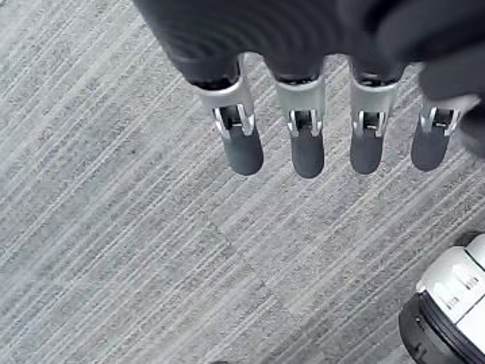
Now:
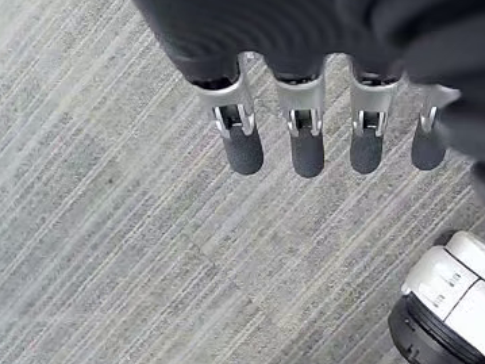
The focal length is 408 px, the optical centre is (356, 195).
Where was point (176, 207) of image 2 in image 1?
[196, 184]
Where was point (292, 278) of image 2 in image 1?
[307, 265]
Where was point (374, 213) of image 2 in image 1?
[396, 207]
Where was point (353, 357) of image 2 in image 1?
[361, 350]
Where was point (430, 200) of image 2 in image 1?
[454, 199]
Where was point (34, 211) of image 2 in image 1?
[57, 176]
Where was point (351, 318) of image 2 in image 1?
[363, 311]
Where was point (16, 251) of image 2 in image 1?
[38, 213]
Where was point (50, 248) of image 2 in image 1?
[70, 213]
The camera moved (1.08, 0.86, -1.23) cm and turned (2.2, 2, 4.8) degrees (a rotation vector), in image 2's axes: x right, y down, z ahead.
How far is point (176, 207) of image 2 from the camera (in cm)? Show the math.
Match in image 1: (196, 184)
Lens distortion: small
Without the rotation = (196, 184) rotated by (-2.2, -2, -4.8) degrees = (180, 214)
Parallax in y = 214 - 207 = 7 px, too small to triangulate
Depth: about 54.7 cm
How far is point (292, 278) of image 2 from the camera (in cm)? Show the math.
Match in image 1: (307, 265)
Lens distortion: small
Without the rotation = (307, 265) rotated by (-2.2, -2, -4.8) degrees = (299, 286)
Parallax in y = 286 - 278 = 8 px, too small to triangulate
Depth: about 53.7 cm
